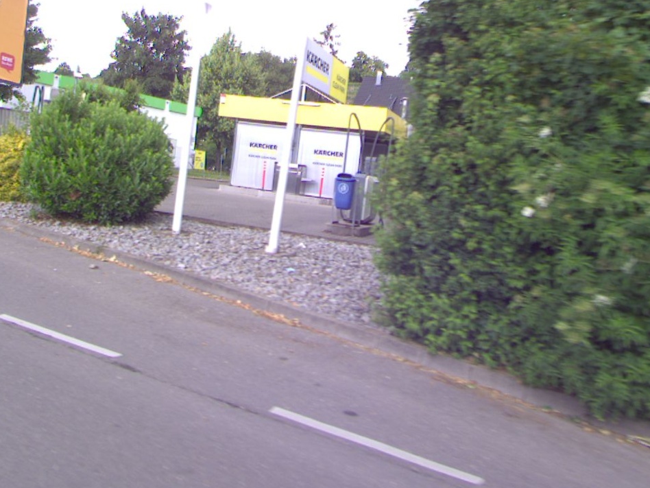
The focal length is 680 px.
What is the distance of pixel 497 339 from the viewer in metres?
5.92

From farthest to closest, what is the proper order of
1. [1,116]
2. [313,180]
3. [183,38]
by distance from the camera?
1. [183,38]
2. [1,116]
3. [313,180]

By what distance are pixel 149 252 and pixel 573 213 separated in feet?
22.2

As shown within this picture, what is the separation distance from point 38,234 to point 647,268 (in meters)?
9.43

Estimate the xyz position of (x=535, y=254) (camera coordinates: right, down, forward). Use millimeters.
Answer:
(1754, 78, 5744)

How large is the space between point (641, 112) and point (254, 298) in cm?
458

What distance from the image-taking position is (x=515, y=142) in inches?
185

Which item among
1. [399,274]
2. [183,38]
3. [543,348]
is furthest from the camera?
[183,38]

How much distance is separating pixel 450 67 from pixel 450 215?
136cm

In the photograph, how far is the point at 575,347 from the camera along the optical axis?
4869mm

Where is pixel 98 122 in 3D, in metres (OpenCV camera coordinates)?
(-4.02, -2.07, 11.73)

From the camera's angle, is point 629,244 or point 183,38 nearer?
point 629,244

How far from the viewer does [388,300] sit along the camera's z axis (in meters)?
8.18

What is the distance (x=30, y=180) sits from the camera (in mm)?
11608

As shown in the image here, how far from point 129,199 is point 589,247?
8229mm

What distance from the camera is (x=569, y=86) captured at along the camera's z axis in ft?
16.5

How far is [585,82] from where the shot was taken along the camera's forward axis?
16.8 feet

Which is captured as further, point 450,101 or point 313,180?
point 313,180

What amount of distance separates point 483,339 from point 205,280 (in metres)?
3.82

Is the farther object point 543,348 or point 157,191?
point 157,191

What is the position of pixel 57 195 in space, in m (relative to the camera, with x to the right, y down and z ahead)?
(-4.58, -0.80, 11.35)

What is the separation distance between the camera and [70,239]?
10.5 m

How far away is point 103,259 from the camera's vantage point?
31.6 ft
